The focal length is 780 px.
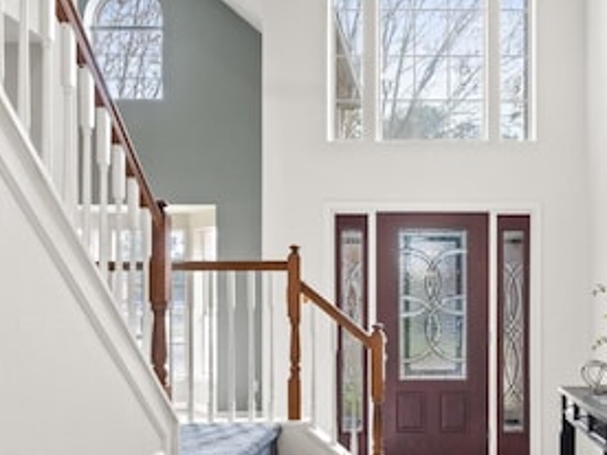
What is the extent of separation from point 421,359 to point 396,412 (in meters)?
0.45

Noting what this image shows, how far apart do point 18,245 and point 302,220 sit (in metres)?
3.84

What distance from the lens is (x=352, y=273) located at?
19.6 ft

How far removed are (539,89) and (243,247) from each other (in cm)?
304

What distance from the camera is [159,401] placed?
3143mm

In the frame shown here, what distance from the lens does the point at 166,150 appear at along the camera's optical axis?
24.9 ft

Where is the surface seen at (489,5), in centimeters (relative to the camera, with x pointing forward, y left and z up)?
(610, -146, 173)

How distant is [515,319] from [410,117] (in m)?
1.79

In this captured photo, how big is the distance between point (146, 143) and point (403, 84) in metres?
2.65

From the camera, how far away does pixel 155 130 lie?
7.65 meters

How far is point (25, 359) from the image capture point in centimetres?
223

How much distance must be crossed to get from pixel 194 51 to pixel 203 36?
16cm

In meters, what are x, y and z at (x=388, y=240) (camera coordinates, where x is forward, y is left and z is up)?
(5.97, -0.66, -0.10)

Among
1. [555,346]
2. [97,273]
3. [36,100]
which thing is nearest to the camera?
[97,273]

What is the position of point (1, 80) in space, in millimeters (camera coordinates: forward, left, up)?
(2216, 756, 370)

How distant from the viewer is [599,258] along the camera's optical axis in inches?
210

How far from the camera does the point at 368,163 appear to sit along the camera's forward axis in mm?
5998

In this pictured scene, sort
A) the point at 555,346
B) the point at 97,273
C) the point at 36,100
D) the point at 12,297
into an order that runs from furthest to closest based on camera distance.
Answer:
the point at 36,100 → the point at 555,346 → the point at 97,273 → the point at 12,297

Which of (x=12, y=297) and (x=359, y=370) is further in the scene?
(x=359, y=370)

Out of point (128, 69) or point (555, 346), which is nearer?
point (555, 346)

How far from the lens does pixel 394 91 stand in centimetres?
620

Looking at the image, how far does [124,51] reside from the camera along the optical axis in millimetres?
7827

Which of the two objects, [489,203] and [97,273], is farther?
[489,203]
